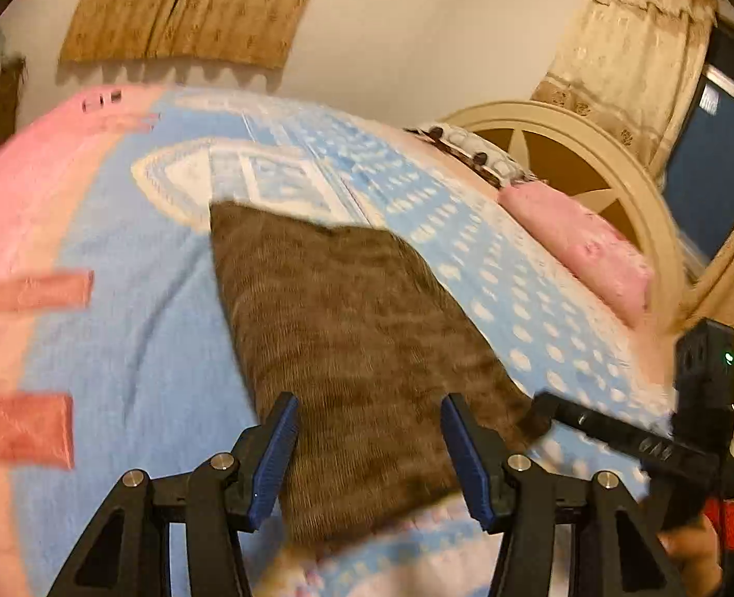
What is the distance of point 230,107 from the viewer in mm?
727

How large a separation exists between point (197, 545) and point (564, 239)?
3.167 ft

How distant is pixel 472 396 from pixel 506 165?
4.029 feet

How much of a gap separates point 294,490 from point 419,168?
84.0 cm

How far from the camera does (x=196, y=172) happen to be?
36.7 centimetres

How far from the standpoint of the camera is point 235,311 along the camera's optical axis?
0.196 meters

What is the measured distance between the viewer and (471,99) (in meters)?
1.616

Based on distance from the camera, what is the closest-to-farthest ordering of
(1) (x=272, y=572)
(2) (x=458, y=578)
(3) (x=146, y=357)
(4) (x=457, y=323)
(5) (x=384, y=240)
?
(1) (x=272, y=572) → (2) (x=458, y=578) → (3) (x=146, y=357) → (4) (x=457, y=323) → (5) (x=384, y=240)

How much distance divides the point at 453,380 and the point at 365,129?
106.4 cm

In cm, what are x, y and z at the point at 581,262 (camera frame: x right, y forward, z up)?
(58.9, 73.5, 10.8)

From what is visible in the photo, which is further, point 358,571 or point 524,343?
point 524,343

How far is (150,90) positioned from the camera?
0.741 m

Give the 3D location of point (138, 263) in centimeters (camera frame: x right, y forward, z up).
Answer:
(-19.3, 22.0, 3.3)

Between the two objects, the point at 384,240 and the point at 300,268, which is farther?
the point at 384,240

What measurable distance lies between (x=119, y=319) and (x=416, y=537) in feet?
0.797

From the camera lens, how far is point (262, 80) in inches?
64.74

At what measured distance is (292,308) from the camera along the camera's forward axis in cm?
19.9

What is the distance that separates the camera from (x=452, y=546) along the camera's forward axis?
14.6 cm

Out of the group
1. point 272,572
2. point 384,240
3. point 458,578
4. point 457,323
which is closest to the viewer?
point 272,572

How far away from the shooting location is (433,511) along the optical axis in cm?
16.1

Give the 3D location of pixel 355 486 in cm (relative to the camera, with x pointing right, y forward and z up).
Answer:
(-0.6, 13.6, -9.0)

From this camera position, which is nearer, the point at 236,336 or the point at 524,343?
the point at 236,336

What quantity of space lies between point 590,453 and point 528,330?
0.180m
